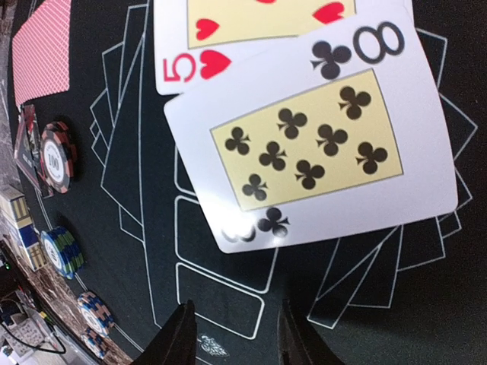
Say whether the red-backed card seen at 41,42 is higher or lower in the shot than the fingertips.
higher
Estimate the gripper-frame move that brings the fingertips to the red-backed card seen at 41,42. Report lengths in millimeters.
131 millimeters to the left, 119 millimeters up, 89 millimeters forward
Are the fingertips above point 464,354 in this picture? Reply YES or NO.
YES
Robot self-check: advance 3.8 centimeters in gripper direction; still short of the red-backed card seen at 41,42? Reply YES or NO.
YES
